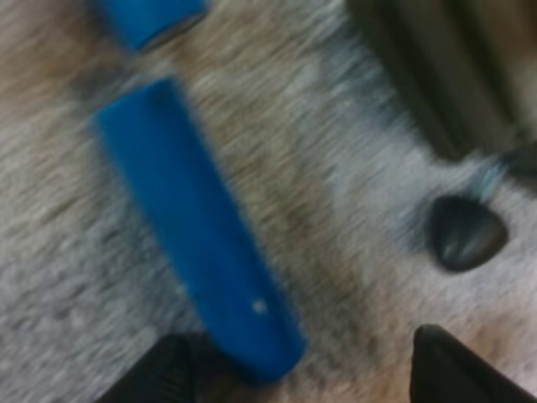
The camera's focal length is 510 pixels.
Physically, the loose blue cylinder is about 6cm in length.
